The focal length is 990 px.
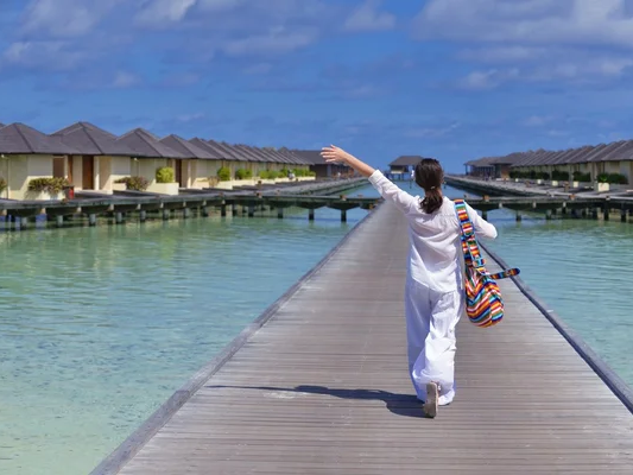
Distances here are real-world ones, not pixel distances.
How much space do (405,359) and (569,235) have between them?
29445 millimetres

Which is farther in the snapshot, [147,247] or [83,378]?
[147,247]

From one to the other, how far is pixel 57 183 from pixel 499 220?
74.9ft

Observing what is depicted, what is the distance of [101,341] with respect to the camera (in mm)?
13965

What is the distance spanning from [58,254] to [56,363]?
15.1 m

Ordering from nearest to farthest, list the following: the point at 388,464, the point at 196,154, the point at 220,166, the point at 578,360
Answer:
the point at 388,464, the point at 578,360, the point at 196,154, the point at 220,166

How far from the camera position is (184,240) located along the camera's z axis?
33385mm

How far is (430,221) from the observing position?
22.6ft

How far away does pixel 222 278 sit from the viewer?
22301 mm

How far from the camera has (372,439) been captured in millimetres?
6466

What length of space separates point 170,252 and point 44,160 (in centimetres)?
1285

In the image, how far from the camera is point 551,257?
2839 cm

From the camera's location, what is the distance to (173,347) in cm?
1364

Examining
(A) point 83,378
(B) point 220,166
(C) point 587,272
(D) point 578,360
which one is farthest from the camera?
(B) point 220,166

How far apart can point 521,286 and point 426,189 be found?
8605 millimetres

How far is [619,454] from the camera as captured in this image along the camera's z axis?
6167mm

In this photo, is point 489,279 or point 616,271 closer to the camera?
point 489,279

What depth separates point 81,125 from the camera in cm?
4751

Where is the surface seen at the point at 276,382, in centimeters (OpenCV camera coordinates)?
(-33, 120, 816)

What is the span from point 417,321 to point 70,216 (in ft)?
124

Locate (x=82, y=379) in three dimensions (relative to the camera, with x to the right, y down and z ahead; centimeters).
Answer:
(-268, 163, 1140)

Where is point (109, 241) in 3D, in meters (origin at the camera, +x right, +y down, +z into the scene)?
(-6.63, 0.13, 31.92)
